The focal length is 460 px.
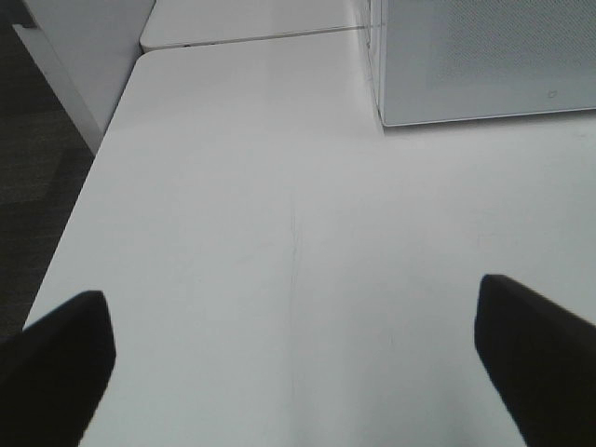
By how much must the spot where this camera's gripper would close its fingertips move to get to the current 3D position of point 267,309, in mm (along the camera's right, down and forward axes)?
(-26, 64, 291)

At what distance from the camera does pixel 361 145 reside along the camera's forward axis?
53.5 cm

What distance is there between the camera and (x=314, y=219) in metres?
0.47

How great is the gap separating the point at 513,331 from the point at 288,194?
15.82 inches

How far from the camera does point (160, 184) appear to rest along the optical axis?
53.5 cm

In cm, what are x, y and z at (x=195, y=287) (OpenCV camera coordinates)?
(-9.6, 8.0, 43.7)

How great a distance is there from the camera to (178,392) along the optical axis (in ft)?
1.23

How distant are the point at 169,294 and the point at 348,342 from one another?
174 mm

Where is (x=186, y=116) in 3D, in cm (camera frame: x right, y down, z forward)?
(-14.6, -11.5, 61.4)

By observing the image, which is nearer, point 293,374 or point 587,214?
point 293,374

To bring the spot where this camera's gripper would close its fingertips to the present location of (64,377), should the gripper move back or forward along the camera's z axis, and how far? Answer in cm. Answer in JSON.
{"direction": "back", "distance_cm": 2.2}

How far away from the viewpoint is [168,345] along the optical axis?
15.81 inches

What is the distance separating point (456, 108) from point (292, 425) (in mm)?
363

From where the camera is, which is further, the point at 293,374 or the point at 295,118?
the point at 295,118

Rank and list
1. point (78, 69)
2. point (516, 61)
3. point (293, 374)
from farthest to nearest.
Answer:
point (78, 69) → point (516, 61) → point (293, 374)

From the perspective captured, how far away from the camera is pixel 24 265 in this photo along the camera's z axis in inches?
56.46

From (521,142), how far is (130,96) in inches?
20.27

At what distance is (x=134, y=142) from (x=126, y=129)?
0.108 feet

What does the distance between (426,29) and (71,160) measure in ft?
5.32

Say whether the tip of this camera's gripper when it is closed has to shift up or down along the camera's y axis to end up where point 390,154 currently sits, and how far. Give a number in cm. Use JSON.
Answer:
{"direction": "up", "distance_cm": 8.7}

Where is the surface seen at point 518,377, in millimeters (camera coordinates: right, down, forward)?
(49, 39, 103)

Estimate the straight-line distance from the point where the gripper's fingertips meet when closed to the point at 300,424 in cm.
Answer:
26.1

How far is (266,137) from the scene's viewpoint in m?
0.57

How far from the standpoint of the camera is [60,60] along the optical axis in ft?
1.73

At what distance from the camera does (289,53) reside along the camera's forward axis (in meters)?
0.68

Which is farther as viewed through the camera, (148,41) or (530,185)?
(148,41)

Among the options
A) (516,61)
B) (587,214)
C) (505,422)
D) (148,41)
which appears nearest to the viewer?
(505,422)
